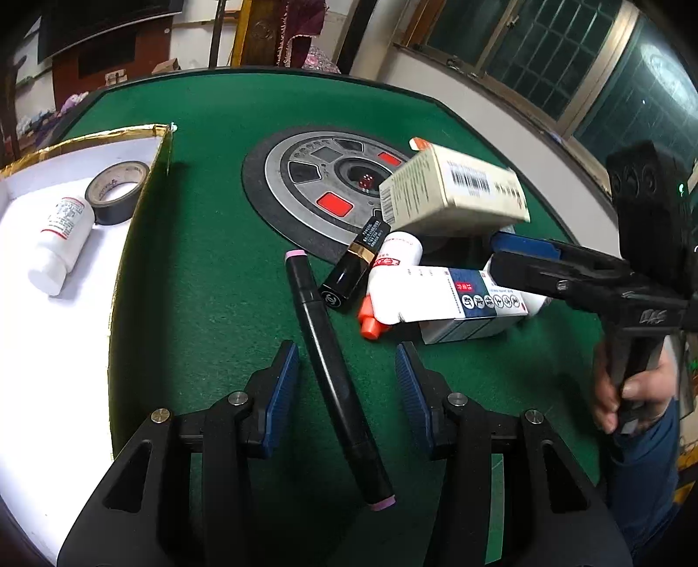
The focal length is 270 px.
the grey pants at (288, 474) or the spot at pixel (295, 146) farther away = Not in this picture
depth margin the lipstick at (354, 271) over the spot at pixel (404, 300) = 2 centimetres
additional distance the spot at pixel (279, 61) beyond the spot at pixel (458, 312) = 63 centimetres
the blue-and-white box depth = 14 centimetres
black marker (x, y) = (332, 367)
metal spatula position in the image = No metal spatula in this image
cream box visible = Yes
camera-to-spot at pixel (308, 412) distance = 12 centimetres
